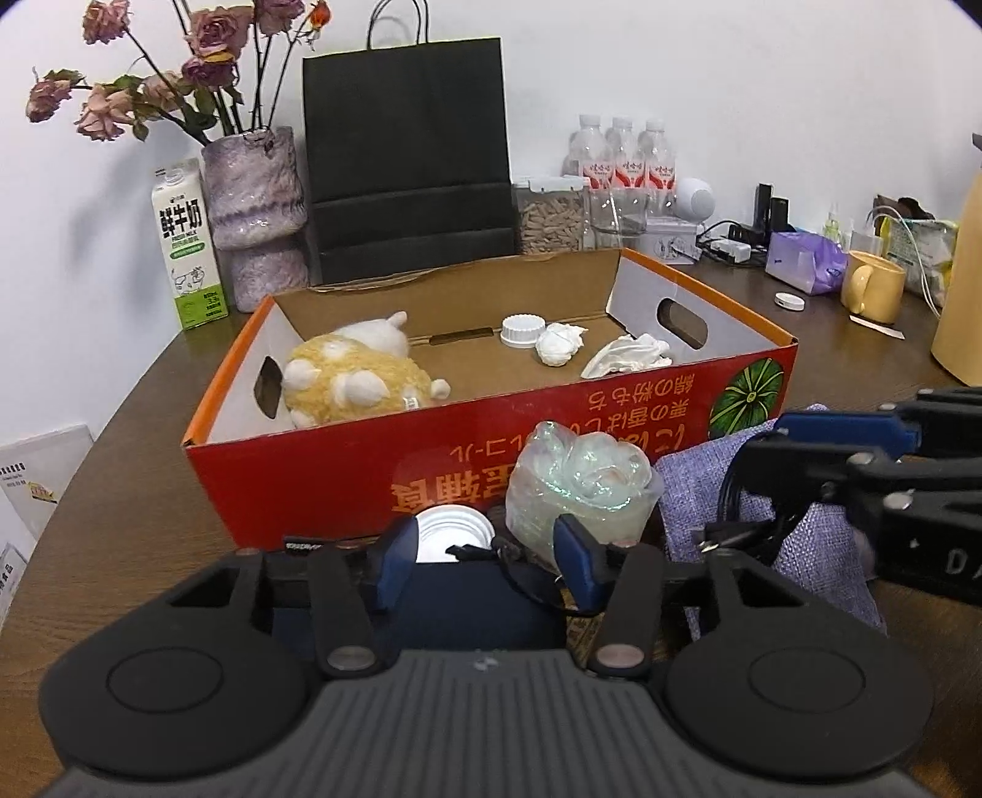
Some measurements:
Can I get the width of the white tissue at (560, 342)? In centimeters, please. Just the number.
3.4
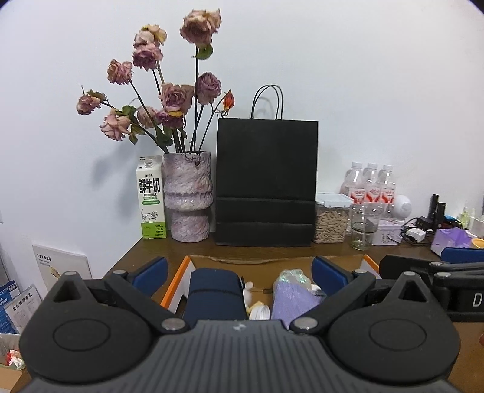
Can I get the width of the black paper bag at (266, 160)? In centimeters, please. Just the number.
25.4
